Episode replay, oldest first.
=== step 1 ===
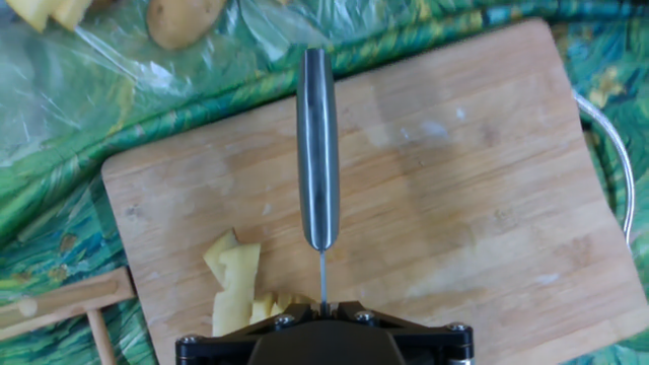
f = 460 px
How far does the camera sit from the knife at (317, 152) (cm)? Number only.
16.8

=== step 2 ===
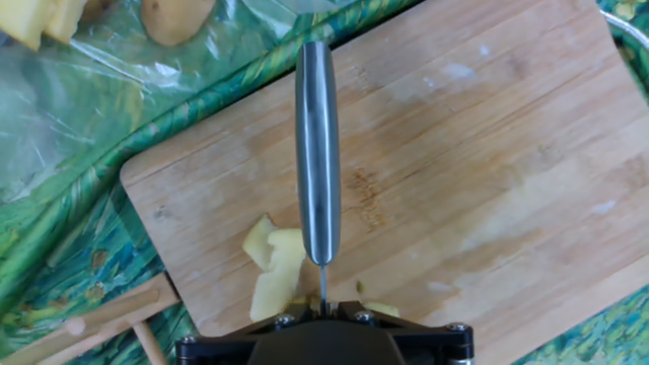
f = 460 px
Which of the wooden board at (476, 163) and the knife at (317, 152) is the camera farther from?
wooden board

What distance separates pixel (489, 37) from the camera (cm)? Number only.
30.1

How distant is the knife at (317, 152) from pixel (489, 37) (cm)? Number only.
19.9

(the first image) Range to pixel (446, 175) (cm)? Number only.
31.3

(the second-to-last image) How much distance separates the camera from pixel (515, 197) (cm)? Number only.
31.4

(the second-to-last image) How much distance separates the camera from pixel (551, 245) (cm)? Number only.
31.2

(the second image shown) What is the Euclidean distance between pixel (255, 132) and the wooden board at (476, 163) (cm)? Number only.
14.5

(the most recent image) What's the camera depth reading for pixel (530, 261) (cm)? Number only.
29.4

